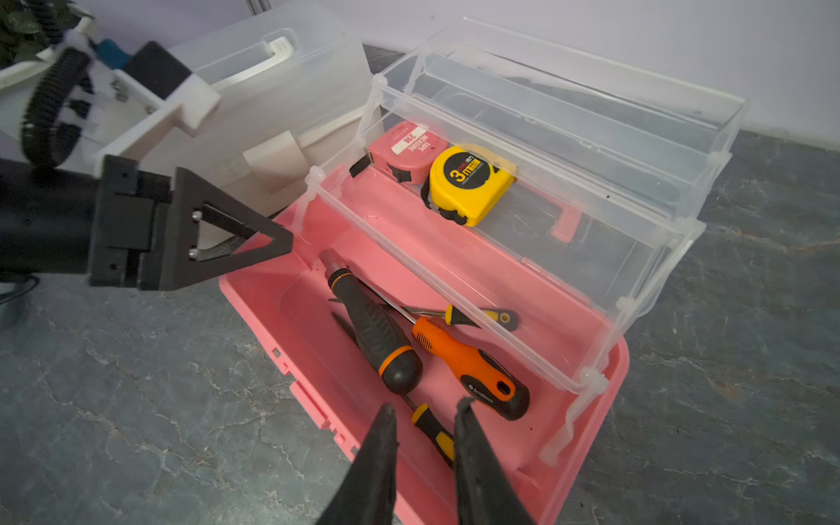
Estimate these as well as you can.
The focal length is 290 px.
gripper tip distance to the handle at pixel (424, 420) (cm)	14.6
side shift to align with the screwdriver at pixel (389, 352) (cm)	2.5 left
remaining stroke from the fingertips to the screwdriver at pixel (389, 352) (cm)	10.9
